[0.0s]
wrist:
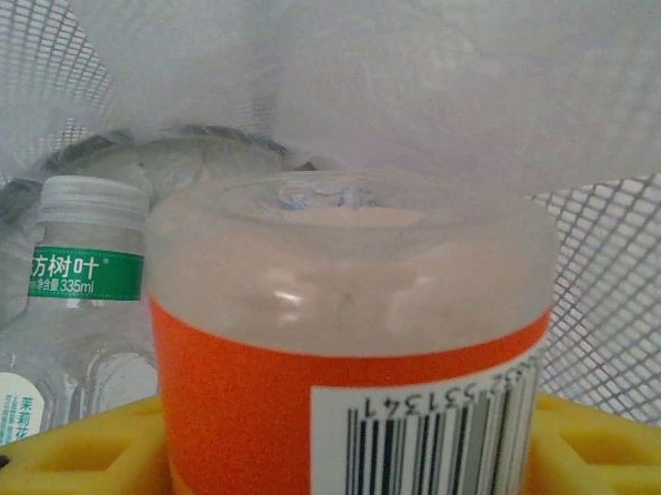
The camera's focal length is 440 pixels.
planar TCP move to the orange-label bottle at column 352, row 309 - 0 inches right, then 2 inches up
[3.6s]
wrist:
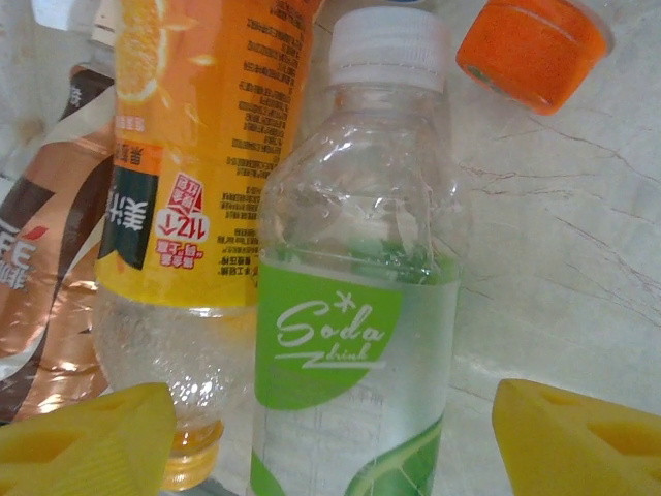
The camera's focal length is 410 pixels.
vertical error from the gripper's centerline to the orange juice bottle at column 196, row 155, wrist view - 2 inches up
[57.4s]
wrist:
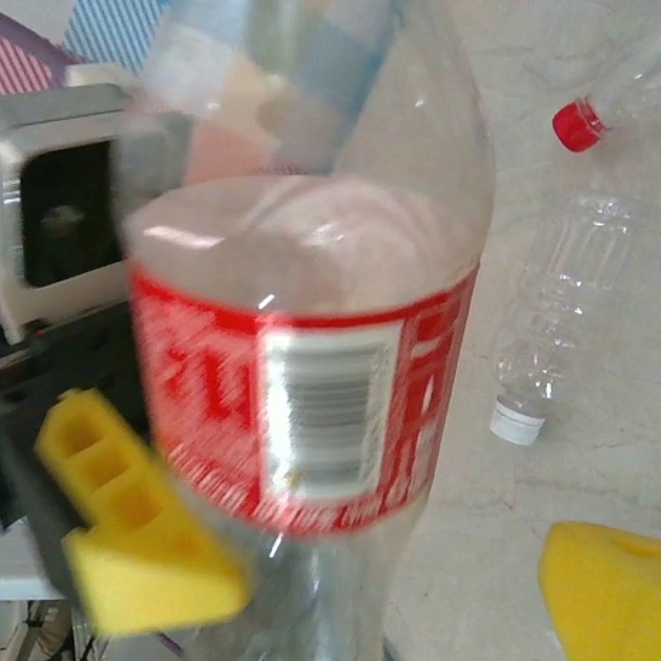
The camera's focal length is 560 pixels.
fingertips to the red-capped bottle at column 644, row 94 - 10 inches right, then 2 inches up, then 12 inches forward
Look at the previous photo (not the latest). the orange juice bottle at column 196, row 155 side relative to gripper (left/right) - left
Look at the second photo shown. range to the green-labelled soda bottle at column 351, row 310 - 4 inches
